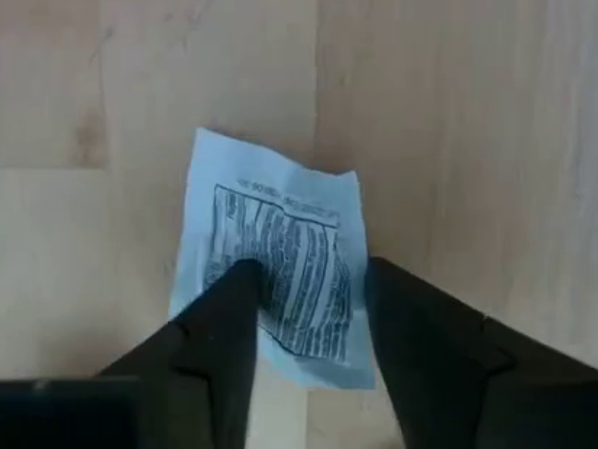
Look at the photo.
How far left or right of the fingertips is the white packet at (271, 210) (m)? 0.009 m left.
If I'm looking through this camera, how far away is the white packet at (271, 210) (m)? 0.099 m.
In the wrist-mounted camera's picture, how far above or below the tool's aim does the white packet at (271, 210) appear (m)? 0.018 m up.
